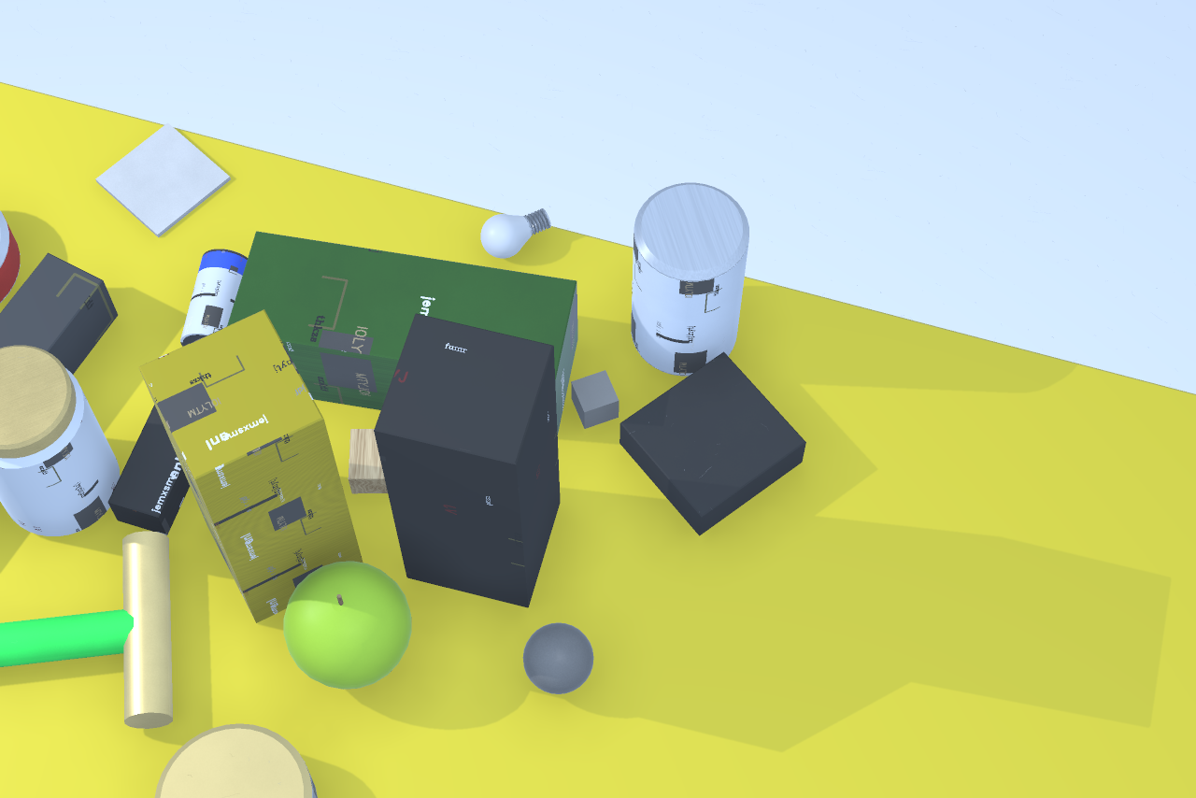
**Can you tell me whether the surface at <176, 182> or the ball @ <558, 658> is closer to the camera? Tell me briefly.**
Looks like the ball @ <558, 658>.

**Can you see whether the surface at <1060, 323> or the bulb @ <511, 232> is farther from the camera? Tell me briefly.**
The more distant is the surface at <1060, 323>.

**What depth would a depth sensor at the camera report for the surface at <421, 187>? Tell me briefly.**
That's 2.40 m.

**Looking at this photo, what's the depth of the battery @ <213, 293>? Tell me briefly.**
It's 1.21 m away.

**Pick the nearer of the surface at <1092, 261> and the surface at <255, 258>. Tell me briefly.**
The surface at <255, 258> is closer.

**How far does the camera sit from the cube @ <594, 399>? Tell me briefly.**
Its depth is about 1.19 m.

